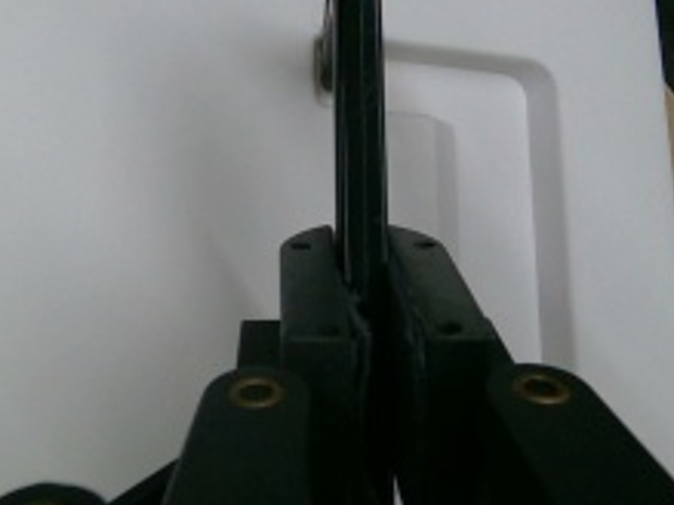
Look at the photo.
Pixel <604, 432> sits 6.5 cm from the camera.
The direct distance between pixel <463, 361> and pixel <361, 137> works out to 3.6 cm.
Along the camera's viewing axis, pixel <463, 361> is 7.6 cm out.
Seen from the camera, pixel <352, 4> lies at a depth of 9.6 cm.
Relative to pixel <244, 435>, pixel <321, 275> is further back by 2.9 cm.
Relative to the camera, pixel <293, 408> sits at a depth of 6.8 cm.
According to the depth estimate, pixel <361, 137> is 9.5 cm from the camera.
